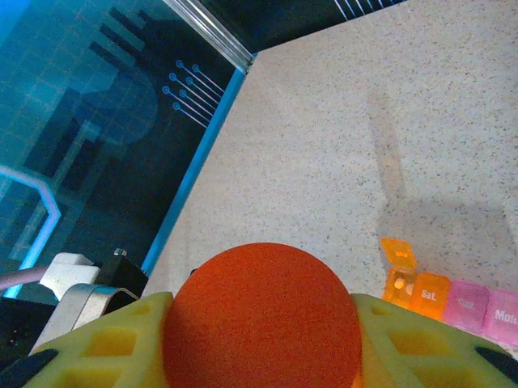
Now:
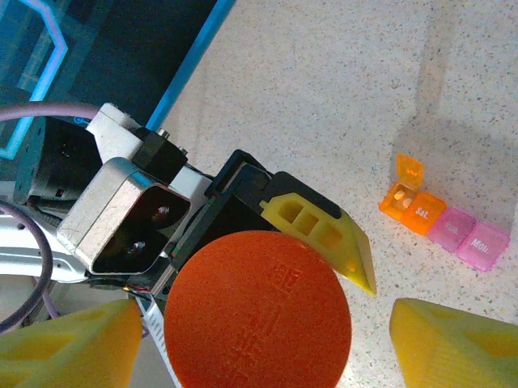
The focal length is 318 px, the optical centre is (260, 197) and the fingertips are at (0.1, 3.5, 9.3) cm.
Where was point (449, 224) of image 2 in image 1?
[462, 300]
